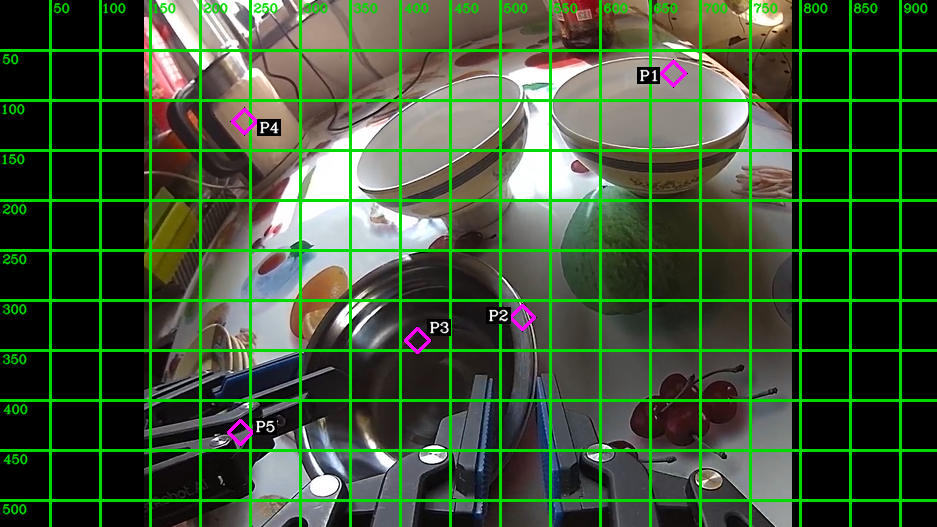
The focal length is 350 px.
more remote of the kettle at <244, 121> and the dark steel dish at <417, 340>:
the kettle
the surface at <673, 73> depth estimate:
17.3cm
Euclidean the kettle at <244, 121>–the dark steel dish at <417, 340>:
49.6cm
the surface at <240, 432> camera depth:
9.3cm
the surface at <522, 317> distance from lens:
13.3cm
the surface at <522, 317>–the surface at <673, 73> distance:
18.2cm
